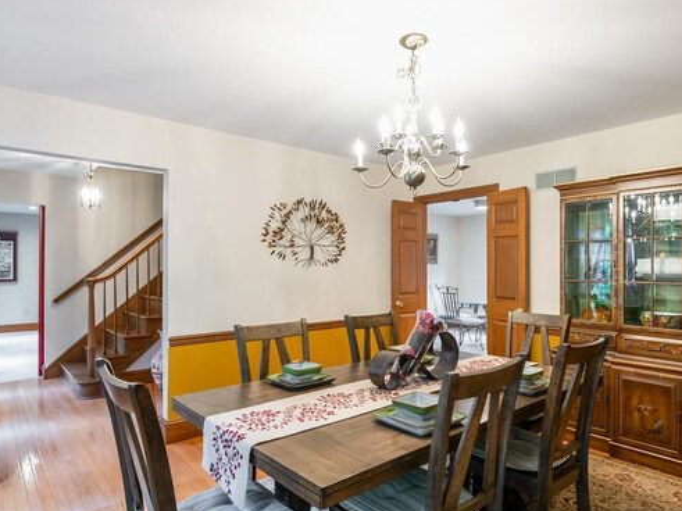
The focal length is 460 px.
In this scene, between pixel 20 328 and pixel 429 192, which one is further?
pixel 20 328

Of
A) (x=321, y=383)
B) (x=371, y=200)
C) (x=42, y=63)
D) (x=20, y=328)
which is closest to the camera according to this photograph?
(x=321, y=383)

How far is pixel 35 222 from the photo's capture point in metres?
9.75

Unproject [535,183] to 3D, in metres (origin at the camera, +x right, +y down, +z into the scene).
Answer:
(1.77, -0.65, 4.11)

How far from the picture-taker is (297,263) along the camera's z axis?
4.40 metres

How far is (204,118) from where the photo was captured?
365cm

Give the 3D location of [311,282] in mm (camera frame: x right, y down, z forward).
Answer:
(-272, 266, 4486)

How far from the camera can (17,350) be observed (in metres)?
7.47

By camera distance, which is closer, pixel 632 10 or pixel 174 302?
pixel 632 10

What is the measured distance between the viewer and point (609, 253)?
340cm

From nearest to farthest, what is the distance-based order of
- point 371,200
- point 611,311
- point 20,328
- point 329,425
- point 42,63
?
point 329,425, point 42,63, point 611,311, point 371,200, point 20,328

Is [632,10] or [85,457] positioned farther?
[85,457]

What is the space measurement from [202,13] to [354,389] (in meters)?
1.86

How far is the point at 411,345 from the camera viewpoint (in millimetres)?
2190

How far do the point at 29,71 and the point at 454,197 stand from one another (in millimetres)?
3617

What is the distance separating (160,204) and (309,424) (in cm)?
572

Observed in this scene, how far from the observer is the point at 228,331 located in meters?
3.97

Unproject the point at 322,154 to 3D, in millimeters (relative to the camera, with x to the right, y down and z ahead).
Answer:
(-165, -978, 4576)

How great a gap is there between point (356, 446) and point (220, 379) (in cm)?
265

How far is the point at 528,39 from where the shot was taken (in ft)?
7.44

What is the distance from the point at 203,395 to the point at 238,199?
218 cm

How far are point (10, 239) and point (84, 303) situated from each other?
181 inches

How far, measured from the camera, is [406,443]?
5.07 feet
